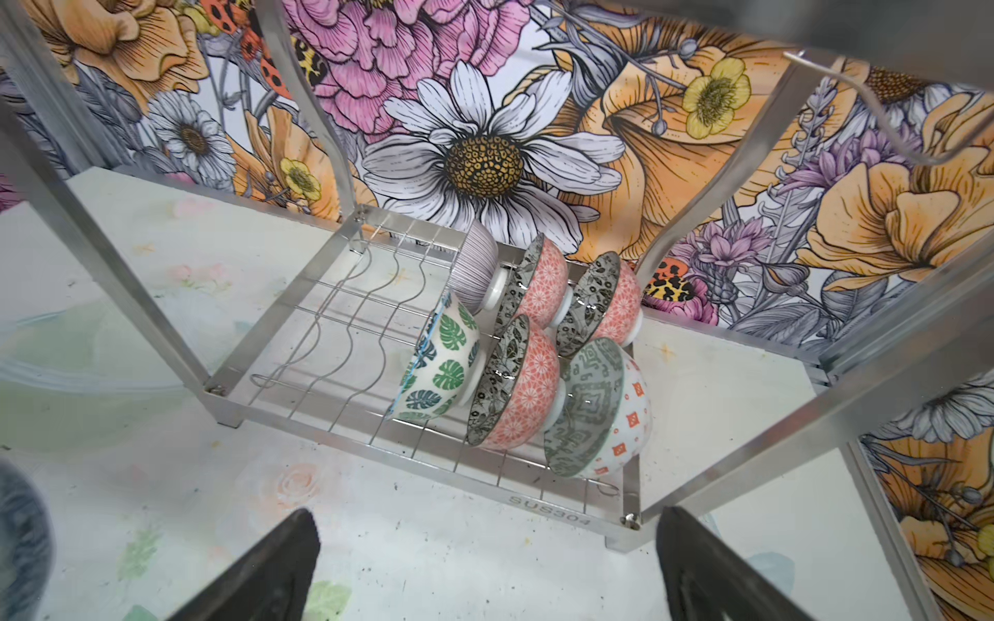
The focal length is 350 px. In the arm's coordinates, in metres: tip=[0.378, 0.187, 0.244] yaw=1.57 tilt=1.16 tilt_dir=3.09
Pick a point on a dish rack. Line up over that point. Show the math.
Dish rack: pixel (549, 511)
Where the gripper would land: (447, 601)
Error right in the picture ≈ 0.075 m
Error up in the picture ≈ 0.050 m
Picture right, in the arm's axes = (cos(yaw), sin(yaw)) = (cos(1.57), sin(1.57)) = (0.001, 1.000)
Picture up, in the arm's axes = (-sin(yaw), cos(yaw)) = (-1.000, 0.001)
Move = error right * picture right + error up * picture up = 0.075 * (0.001, 1.000) + 0.050 * (-1.000, 0.001) = (-0.050, 0.075) m
Goal = tip + move = (0.378, 0.187) + (-0.050, 0.075) = (0.328, 0.262) m
Length of the move = sqrt((-0.050)^2 + 0.075^2) = 0.090 m
Already lined up (within 0.02 m)? 0.090 >= 0.02, so no
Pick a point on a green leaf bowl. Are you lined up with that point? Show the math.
Green leaf bowl: pixel (440, 370)
Where the gripper would land: (447, 601)
Error right in the picture ≈ -0.018 m
Error up in the picture ≈ 0.124 m
Picture right, in the arm's axes = (cos(yaw), sin(yaw)) = (cos(1.57), sin(1.57)) = (0.001, 1.000)
Picture up, in the arm's axes = (-sin(yaw), cos(yaw)) = (-1.000, 0.001)
Move = error right * picture right + error up * picture up = -0.018 * (0.001, 1.000) + 0.124 * (-1.000, 0.001) = (-0.124, -0.018) m
Goal = tip + move = (0.378, 0.187) + (-0.124, -0.018) = (0.254, 0.169) m
Length of the move = sqrt((-0.124)^2 + (-0.018)^2) = 0.125 m
Lined up (within 0.02 m)? 0.125 >= 0.02, so no
